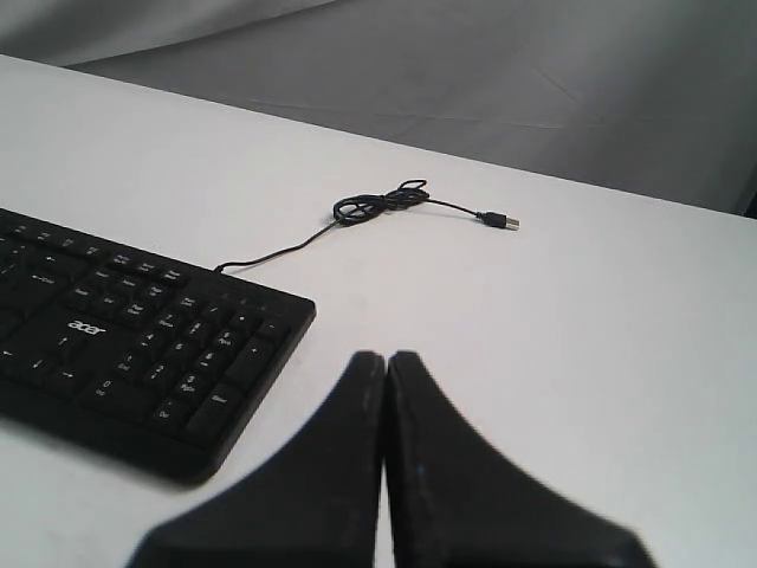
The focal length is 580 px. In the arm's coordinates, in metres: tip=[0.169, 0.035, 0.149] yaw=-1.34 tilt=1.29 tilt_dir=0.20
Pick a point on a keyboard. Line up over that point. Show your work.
Keyboard: at (130, 343)
Going straight down, the gripper lands: below the image
Offset right in the image ~ -0.121 m
Offset up in the image ~ 0.160 m
Image right, in the arm's axes = (cos(yaw), sin(yaw)) = (cos(-1.34), sin(-1.34)) = (0.229, -0.973)
Image up, in the arm's axes = (-sin(yaw), cos(yaw)) = (0.973, 0.229)
Move = offset right * image right + offset up * image up = -0.121 * (0.229, -0.973) + 0.160 * (0.973, 0.229) = (0.128, 0.154) m
Target = tip + move = (0.169, 0.035) + (0.128, 0.154) = (0.297, 0.189) m
Length of the move = sqrt(0.128**2 + 0.154**2) = 0.200 m
Lined up before the move (within 0.02 m)? 0.200 >= 0.02, so no
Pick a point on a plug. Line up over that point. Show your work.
Plug: at (499, 221)
Going straight down, the gripper lands: below the image
Offset right in the image ~ 0.134 m
Offset up in the image ~ 0.370 m
Image right, in the arm's axes = (cos(yaw), sin(yaw)) = (cos(-1.34), sin(-1.34)) = (0.229, -0.973)
Image up, in the arm's axes = (-sin(yaw), cos(yaw)) = (0.973, 0.229)
Move = offset right * image right + offset up * image up = 0.134 * (0.229, -0.973) + 0.370 * (0.973, 0.229) = (0.391, -0.046) m
Target = tip + move = (0.169, 0.035) + (0.391, -0.046) = (0.560, -0.011) m
Length of the move = sqrt(0.391**2 + (-0.046)**2) = 0.394 m
Lined up before the move (within 0.02 m)? 0.394 >= 0.02, so no
